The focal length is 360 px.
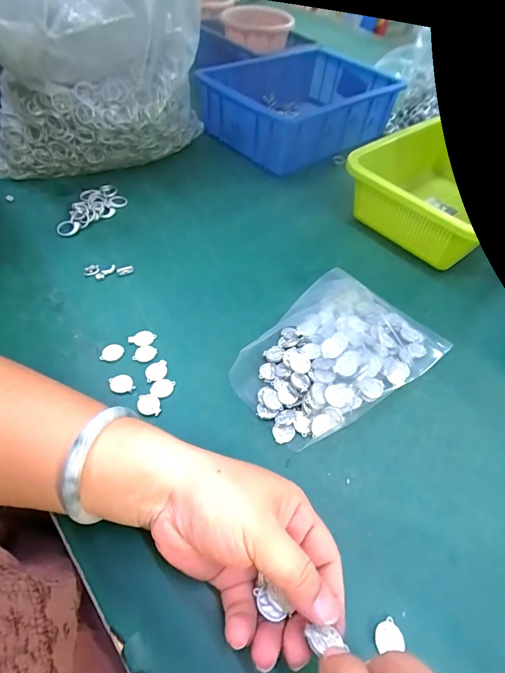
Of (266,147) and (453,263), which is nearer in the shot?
(453,263)

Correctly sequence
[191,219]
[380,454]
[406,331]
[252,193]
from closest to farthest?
1. [380,454]
2. [406,331]
3. [191,219]
4. [252,193]

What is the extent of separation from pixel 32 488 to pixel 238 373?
6.39 inches

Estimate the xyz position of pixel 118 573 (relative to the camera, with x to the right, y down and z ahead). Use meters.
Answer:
(-0.082, 0.146, 0.221)

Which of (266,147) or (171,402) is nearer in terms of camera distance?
(171,402)

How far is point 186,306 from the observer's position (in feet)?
1.200

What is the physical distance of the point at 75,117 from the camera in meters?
0.404

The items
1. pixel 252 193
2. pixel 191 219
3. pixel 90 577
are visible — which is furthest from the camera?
pixel 252 193

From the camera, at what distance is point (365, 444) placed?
287 mm

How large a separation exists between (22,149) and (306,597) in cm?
52.7

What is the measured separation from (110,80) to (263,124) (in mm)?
202

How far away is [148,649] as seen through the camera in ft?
0.659

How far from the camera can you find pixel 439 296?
0.407 meters

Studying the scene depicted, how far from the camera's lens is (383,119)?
0.622 metres

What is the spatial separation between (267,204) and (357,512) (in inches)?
15.48

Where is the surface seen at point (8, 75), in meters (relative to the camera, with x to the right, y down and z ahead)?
(-0.264, -0.282, 0.390)

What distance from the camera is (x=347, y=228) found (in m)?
0.476

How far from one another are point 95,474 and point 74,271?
0.249 m

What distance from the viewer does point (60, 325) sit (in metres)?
0.335

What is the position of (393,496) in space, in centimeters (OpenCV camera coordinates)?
(10.4, 11.8, 26.5)

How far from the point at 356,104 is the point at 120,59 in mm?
336

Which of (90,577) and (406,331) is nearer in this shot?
(90,577)

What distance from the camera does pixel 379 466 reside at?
278mm
